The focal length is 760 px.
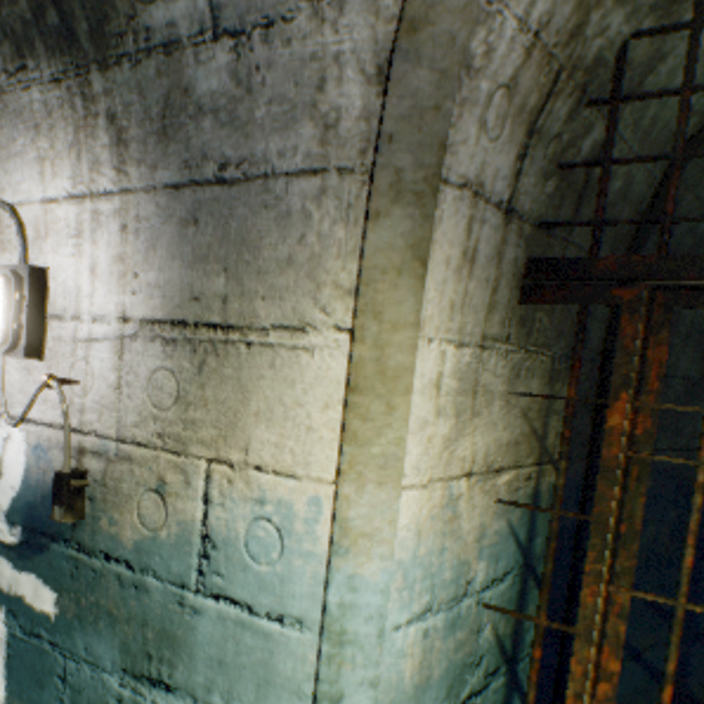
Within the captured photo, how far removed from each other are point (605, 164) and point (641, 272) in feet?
0.99

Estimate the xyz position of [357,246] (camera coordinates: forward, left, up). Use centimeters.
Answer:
(167, 0, 21)

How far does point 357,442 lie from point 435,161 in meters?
0.60

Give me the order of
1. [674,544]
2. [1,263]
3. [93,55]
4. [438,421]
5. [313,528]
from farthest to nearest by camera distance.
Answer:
[674,544] > [1,263] > [93,55] > [438,421] > [313,528]

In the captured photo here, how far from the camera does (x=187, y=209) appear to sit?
189 centimetres

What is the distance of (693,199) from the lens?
3313 mm

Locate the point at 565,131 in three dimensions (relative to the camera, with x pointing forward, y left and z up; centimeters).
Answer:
(215, -52, 55)

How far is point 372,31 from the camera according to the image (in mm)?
1598

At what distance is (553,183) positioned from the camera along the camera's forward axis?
2.21 metres

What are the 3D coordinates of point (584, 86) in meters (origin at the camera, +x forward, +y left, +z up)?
(2.11, -0.55, 0.64)

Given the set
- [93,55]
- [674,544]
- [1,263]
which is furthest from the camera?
[674,544]

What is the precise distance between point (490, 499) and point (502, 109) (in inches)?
39.1

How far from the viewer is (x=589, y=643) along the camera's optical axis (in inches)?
79.2

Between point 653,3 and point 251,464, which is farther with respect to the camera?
point 653,3

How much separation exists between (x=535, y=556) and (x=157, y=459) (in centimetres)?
133

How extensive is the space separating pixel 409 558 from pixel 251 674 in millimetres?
468

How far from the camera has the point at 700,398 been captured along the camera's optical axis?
4.02 meters

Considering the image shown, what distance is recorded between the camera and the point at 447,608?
1.97 m

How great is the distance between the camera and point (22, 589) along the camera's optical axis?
7.14 ft

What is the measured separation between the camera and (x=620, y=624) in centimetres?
200

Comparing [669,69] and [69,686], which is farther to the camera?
[669,69]

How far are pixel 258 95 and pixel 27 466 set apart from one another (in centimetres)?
129

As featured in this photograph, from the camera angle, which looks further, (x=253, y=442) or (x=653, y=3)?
(x=653, y=3)
